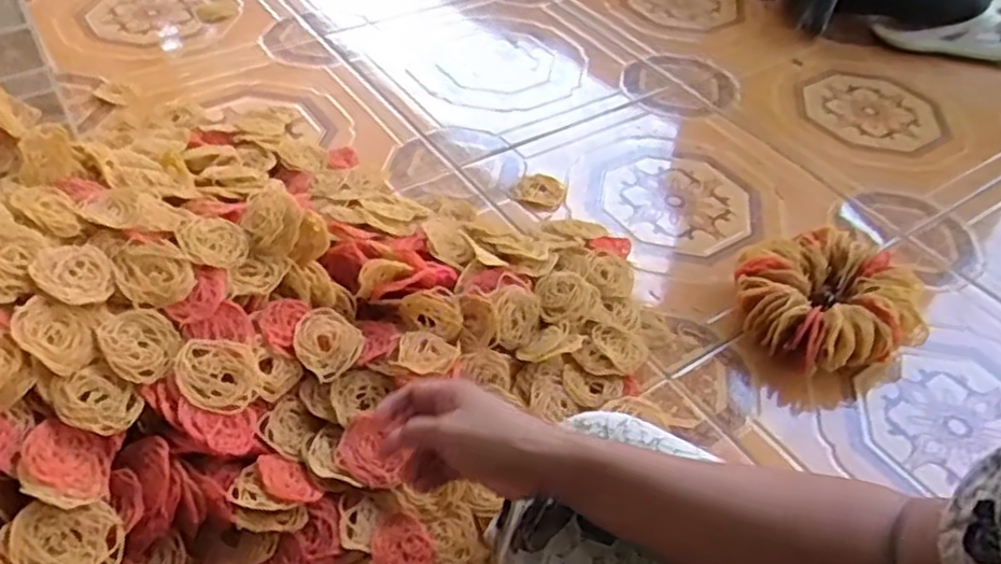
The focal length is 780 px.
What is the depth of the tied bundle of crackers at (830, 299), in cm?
81.4
